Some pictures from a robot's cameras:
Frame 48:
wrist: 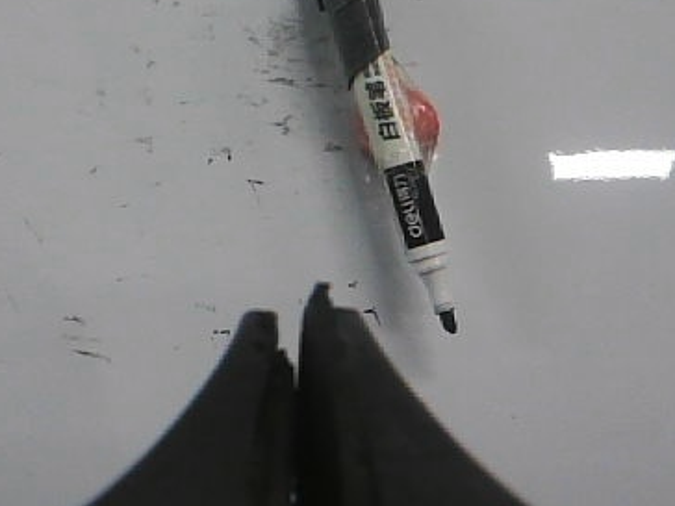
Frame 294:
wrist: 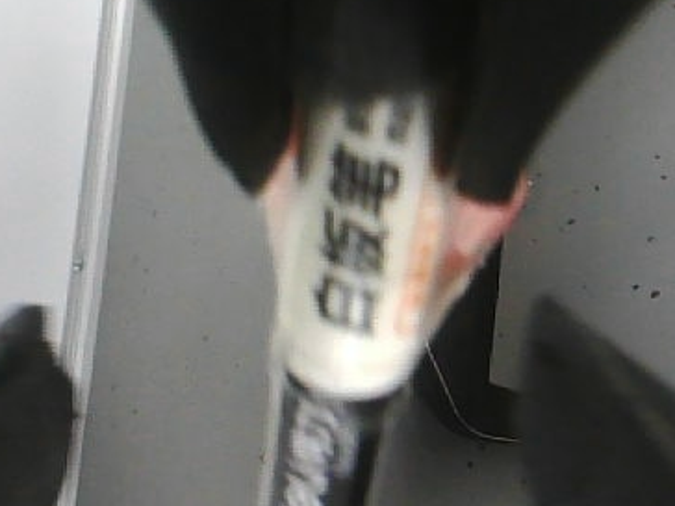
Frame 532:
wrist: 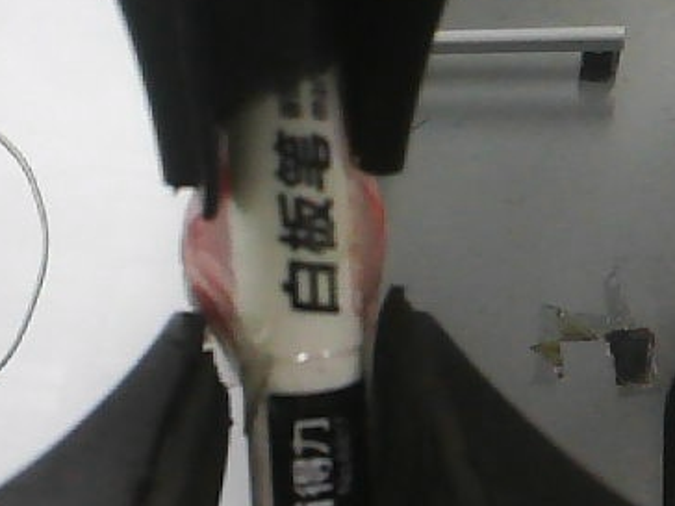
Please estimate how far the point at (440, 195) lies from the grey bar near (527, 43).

26.4 cm

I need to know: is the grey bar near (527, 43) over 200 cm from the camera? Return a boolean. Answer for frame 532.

False

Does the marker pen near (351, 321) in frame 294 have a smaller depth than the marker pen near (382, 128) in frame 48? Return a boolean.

True

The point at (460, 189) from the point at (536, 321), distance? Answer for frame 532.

21.1 cm

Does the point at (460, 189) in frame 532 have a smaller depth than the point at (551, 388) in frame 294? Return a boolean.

False

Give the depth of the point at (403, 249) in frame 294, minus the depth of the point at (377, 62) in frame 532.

-2.5 cm

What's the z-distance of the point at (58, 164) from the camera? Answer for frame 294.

36.1 cm

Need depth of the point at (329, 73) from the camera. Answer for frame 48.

33.0 cm

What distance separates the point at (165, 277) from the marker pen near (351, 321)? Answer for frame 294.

101.7 cm

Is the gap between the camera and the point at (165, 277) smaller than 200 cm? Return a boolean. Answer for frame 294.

True

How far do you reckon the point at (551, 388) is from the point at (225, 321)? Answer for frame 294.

99.2 cm

